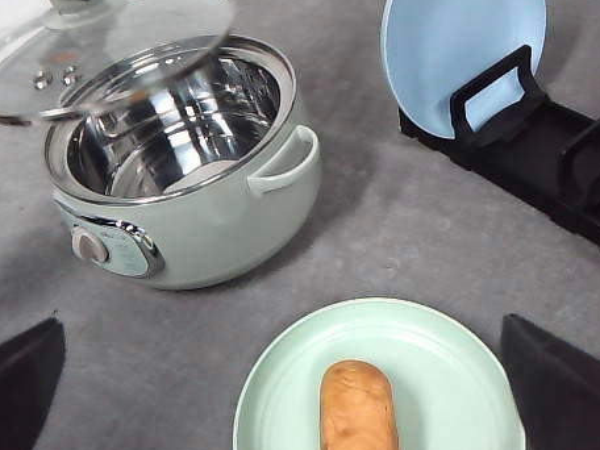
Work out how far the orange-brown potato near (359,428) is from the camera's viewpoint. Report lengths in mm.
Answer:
about 394 millimeters
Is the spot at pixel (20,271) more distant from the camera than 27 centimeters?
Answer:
yes
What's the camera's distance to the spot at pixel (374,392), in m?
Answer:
about 0.41 meters
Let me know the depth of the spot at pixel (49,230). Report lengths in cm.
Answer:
about 66 centimeters
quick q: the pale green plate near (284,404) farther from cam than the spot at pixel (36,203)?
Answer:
no
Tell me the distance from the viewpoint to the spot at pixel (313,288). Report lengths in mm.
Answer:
about 539 millimeters
